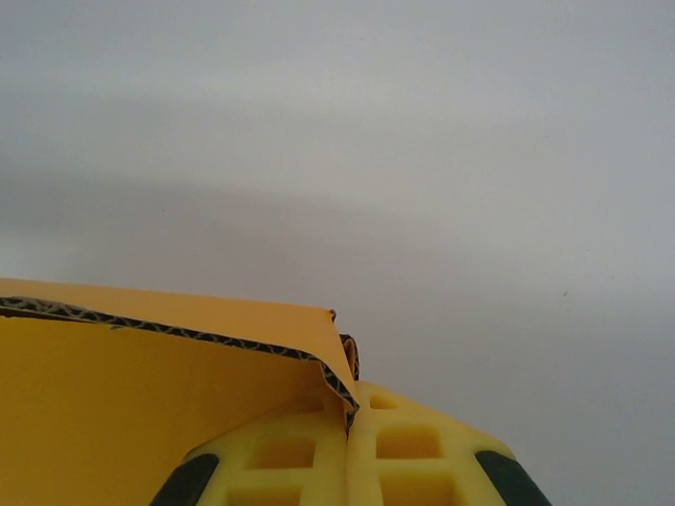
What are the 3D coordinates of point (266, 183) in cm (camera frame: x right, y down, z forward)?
(-4.2, -3.9, 23.7)

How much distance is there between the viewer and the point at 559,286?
0.222 m

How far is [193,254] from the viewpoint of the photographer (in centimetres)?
21.3

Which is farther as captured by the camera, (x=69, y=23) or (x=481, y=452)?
(x=69, y=23)

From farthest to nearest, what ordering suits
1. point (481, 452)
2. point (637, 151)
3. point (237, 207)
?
point (637, 151) → point (237, 207) → point (481, 452)

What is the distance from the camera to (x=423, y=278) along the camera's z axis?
217 mm

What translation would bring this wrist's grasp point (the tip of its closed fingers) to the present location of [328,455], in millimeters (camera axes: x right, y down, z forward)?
(-3, -4, -30)

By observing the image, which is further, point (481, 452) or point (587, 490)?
point (587, 490)

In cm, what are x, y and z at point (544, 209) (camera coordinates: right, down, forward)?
(12.3, -2.6, 24.5)

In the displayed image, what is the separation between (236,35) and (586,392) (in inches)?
12.29

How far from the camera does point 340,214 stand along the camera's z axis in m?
0.232

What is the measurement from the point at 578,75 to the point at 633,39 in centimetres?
7.8

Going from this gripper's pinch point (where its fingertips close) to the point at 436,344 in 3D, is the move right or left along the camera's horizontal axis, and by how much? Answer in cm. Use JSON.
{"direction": "right", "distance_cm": 4.6}

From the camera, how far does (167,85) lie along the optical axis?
26.6cm

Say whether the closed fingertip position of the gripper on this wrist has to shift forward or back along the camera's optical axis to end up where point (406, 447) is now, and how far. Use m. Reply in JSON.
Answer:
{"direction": "back", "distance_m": 0.021}

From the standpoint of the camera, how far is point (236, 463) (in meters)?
0.062

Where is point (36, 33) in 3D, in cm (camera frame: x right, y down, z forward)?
(-20.7, -15.0, 27.9)

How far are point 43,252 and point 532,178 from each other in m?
0.278

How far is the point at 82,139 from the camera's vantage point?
0.790ft

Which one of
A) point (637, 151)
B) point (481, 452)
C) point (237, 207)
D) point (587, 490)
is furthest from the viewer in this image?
point (637, 151)

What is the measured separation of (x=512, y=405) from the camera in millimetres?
191

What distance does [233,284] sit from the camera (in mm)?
207

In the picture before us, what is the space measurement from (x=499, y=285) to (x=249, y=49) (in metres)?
0.231

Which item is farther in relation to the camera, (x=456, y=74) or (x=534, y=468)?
(x=456, y=74)

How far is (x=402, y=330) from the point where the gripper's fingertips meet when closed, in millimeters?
114

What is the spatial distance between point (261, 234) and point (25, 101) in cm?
17.4

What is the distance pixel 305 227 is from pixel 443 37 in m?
0.201
